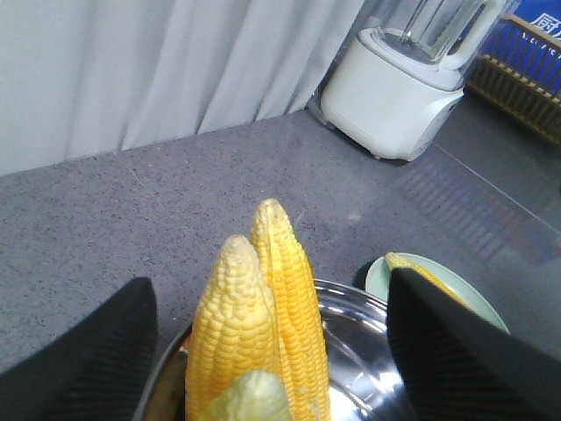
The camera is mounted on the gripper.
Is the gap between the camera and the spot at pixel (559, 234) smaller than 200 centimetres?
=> Yes.
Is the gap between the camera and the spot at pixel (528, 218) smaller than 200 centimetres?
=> Yes.
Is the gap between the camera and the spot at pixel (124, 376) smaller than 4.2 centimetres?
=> No.
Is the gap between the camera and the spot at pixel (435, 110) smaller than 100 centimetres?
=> Yes.
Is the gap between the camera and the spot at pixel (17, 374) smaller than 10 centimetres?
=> Yes.
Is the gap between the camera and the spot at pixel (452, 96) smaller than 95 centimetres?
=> Yes.
